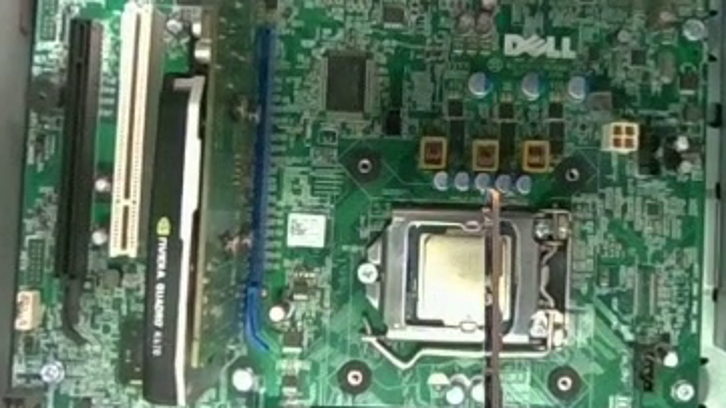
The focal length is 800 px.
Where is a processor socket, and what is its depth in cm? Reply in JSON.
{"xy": [423, 272], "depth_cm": 28.0}
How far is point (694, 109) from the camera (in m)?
0.292
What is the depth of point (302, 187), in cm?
28.5
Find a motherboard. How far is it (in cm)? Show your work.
Location: (272, 135)
Endpoints: (22, 230), (698, 298)
Size in pixels = sqrt((698 - 22)^2 + (298 - 230)^2) = 679 px
Physical size: about 24.2 cm
Depth = focal length * physical size / size in pixels = 800 * 24.2 / 679 = 28.5 cm
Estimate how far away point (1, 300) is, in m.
0.271
